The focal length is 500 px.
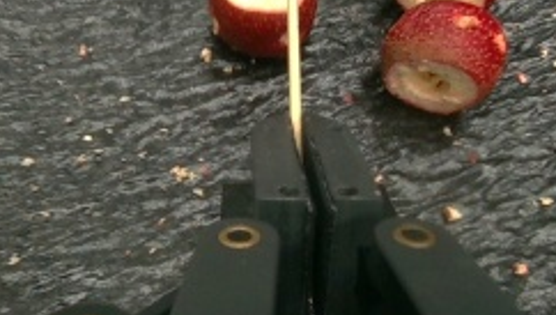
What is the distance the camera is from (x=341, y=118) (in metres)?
0.140

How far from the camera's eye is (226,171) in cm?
12.9

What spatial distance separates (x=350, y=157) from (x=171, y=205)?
5.2 centimetres

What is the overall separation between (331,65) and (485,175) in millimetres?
52

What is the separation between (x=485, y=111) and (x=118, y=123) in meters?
0.102

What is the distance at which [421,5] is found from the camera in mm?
129

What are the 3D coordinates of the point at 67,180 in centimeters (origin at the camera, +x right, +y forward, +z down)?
(-5.1, 11.8, 0.6)

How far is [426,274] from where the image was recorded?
0.065m

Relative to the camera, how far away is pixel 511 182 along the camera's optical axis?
13.5 centimetres

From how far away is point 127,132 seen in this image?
0.128 meters

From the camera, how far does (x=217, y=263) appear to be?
0.218 ft

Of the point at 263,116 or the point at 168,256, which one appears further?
the point at 263,116

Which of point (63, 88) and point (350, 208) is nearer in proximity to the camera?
point (350, 208)

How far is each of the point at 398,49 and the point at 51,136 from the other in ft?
0.299

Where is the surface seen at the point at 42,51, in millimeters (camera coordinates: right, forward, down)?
(-64, 130, -29)

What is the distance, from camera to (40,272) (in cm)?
10.5

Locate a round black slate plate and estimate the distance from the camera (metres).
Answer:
(42, 139), 0.120 metres

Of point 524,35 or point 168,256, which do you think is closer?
point 168,256
